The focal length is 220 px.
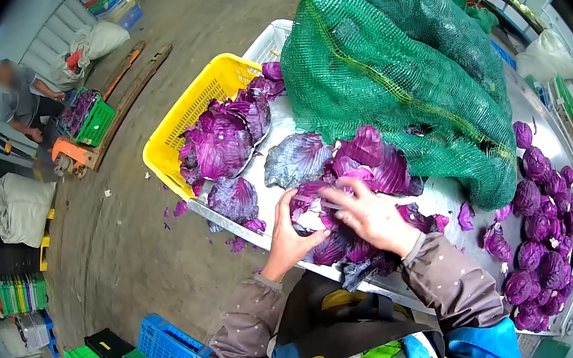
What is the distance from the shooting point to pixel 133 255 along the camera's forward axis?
4.142 feet

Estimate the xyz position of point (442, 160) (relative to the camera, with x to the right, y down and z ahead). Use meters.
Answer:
(0.323, -0.044, 0.367)

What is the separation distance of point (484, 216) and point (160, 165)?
121.0 centimetres

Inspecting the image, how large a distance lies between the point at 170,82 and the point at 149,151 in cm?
107.0

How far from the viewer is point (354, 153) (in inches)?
17.13

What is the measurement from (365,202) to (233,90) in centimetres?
96.7

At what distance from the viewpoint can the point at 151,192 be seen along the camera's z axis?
4.332 ft

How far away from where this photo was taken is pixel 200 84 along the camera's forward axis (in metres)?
0.829

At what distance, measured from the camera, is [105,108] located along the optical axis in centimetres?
121.8

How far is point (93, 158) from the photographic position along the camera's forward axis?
131.3cm

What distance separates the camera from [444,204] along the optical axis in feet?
1.423

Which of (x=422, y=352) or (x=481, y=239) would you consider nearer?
(x=422, y=352)

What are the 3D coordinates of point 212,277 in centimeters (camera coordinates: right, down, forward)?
(-47.0, 61.0, 121.1)

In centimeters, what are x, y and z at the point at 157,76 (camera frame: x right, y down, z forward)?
(-110.3, -91.0, 149.2)

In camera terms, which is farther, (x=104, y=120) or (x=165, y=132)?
(x=104, y=120)

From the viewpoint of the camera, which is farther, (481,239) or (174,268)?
(174,268)

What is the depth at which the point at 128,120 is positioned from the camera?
1.420 meters

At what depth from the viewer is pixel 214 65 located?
31.60 inches

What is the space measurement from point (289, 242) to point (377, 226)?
0.143 metres

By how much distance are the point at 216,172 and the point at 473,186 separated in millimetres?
622

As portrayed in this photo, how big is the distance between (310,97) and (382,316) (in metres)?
0.437

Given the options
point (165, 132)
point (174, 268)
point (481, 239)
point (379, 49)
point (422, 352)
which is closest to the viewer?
point (422, 352)

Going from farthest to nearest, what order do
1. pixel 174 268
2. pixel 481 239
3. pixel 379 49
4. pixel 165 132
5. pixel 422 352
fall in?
pixel 174 268 > pixel 165 132 > pixel 481 239 > pixel 379 49 > pixel 422 352
